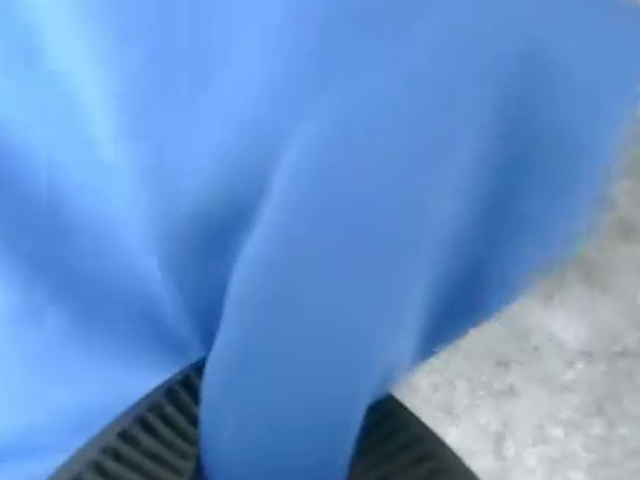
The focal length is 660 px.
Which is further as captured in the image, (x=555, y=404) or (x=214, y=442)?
(x=555, y=404)

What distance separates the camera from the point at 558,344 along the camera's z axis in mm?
150

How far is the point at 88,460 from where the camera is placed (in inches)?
3.73

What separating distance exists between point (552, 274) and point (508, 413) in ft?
0.116

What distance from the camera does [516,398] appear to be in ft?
0.505

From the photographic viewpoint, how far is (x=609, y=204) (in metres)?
0.140

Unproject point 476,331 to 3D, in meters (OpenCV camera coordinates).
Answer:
(0.036, 0.021, 0.153)

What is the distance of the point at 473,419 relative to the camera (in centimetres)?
15.6

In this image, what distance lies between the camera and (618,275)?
0.475ft

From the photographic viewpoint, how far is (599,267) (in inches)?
5.71

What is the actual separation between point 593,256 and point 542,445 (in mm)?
47

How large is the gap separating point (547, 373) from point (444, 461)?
0.064m

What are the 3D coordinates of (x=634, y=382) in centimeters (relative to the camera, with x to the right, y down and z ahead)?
(7.1, 3.2, 14.9)

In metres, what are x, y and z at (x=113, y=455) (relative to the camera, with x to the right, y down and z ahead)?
(-0.031, 0.032, 0.097)

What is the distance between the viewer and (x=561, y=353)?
15.0 centimetres

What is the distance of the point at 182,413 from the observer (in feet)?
0.362

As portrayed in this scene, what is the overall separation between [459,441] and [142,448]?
0.282 feet

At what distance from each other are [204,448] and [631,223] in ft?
0.328

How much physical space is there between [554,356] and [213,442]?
84 mm
